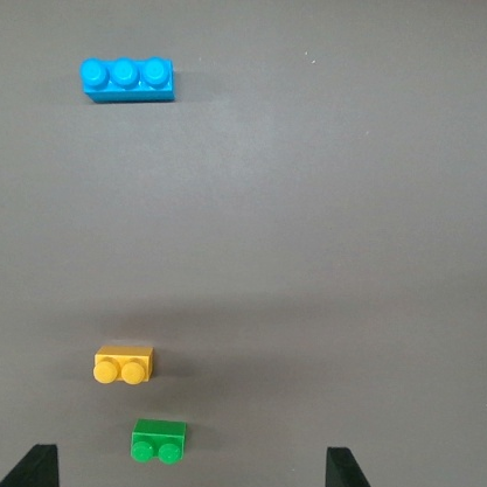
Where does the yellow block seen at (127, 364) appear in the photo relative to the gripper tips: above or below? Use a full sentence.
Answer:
The yellow block seen at (127, 364) appears above the gripper tips in the photo.
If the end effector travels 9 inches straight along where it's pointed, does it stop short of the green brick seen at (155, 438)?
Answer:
yes
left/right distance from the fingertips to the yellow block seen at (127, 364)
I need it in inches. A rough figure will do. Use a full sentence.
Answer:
The lateral shift required before the jaws line up with the yellow block seen at (127, 364) is 4 inches to the left.
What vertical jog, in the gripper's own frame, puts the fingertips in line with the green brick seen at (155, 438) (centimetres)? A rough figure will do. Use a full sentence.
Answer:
For the arm to point straight at the green brick seen at (155, 438), its up/down shift in the gripper's own frame is 15 centimetres down.
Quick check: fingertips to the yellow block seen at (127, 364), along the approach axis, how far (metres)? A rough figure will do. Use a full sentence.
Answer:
Only counting the approach direction, the yellow block seen at (127, 364) is forward of the fingertip plane by 0.35 metres.
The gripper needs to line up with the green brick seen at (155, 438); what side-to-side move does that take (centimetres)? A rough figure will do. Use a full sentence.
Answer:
The off-center distance of the green brick seen at (155, 438) from the gripper centerline is 7 centimetres to the left.
